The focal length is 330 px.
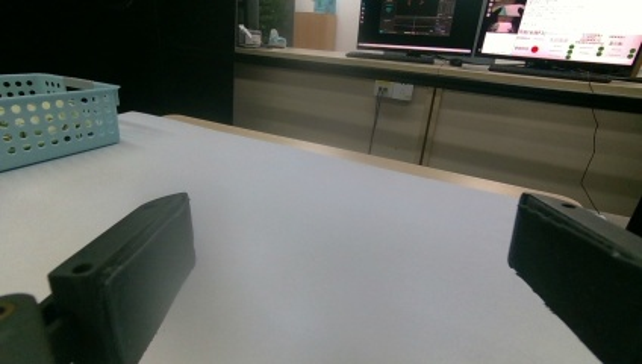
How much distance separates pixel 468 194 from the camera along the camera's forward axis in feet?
1.324

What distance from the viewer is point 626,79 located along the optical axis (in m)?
1.320

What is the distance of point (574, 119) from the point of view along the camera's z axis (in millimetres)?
1218

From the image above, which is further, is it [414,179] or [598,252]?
[414,179]

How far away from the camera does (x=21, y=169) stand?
0.392m

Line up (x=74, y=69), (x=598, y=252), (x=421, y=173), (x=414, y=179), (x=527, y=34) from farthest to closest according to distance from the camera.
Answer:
(x=527, y=34)
(x=74, y=69)
(x=421, y=173)
(x=414, y=179)
(x=598, y=252)

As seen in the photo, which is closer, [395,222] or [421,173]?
[395,222]

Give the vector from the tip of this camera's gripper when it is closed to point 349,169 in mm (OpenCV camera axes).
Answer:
(30, -22, 341)

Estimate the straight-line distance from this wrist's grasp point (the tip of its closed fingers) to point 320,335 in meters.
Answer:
0.129

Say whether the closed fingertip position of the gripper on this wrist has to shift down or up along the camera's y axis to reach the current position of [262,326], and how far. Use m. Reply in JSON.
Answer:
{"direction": "down", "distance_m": 0.086}

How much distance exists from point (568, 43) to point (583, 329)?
1.764 m

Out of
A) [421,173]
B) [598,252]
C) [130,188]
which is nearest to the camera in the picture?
[598,252]

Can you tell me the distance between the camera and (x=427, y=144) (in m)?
1.503

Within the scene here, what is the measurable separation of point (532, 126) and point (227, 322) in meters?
1.443

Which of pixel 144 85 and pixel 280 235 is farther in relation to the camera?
pixel 144 85

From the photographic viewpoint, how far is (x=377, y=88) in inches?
57.71

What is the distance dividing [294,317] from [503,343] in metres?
0.134

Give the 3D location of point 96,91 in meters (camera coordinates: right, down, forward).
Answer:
(-0.308, -0.122, 0.448)

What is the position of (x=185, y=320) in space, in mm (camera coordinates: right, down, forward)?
(-86, 89, 208)

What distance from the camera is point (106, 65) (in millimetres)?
1317

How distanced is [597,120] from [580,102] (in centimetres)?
36.5

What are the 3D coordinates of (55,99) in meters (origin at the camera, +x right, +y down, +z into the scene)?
(-0.330, -0.101, 0.406)

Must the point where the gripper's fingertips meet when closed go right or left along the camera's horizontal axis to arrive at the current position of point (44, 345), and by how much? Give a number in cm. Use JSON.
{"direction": "left", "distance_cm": 4.8}

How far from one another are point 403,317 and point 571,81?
130.2 cm

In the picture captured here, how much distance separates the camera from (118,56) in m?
1.327

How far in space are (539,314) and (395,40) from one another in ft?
5.640

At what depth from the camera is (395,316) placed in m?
0.222
